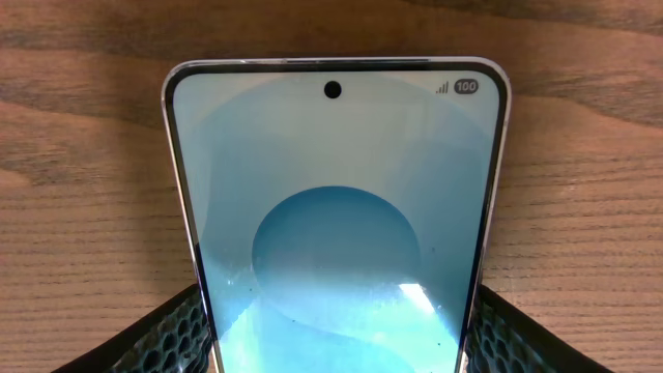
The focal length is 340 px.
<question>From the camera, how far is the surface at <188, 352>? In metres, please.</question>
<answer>0.086 m</answer>
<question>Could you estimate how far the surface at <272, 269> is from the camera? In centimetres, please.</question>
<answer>8.1 cm</answer>
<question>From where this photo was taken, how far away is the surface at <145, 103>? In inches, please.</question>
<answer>3.0 in</answer>
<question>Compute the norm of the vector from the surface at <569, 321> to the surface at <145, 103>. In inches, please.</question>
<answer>5.1 in</answer>
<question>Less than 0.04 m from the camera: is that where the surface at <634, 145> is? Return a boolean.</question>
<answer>false</answer>
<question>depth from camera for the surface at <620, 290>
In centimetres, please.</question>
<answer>9.4 cm</answer>
